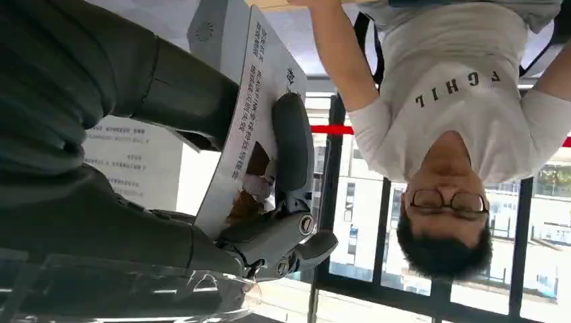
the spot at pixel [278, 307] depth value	3.7 m
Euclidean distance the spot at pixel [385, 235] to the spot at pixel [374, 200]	0.4 m
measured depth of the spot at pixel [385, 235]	3.4 m
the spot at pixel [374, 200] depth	3.4 m
